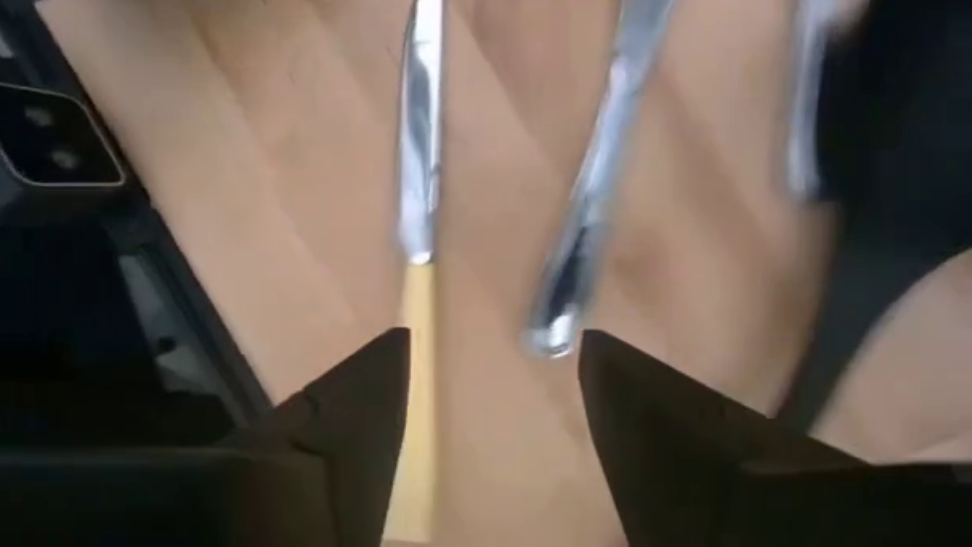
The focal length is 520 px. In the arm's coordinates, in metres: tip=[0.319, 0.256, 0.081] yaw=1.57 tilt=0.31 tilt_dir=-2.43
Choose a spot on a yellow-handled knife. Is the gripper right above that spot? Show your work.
Yellow-handled knife: at (419, 210)
Where the gripper would land: (533, 279)
Error right in the picture: about -0.045 m
Error up in the picture: about 0.026 m
Picture right, in the arm's axes = (cos(yaw), sin(yaw)) = (cos(1.57), sin(1.57)) = (0.001, 1.000)
Picture up, in the arm's axes = (-sin(yaw), cos(yaw)) = (-1.000, 0.001)
Move = error right * picture right + error up * picture up = -0.045 * (0.001, 1.000) + 0.026 * (-1.000, 0.001) = (-0.026, -0.045) m
Goal = tip + move = (0.319, 0.256) + (-0.026, -0.045) = (0.293, 0.211) m
Distance to move = sqrt((-0.026)^2 + (-0.045)^2) = 0.052 m
Lined up (within 0.02 m)? 0.052 >= 0.02, so no
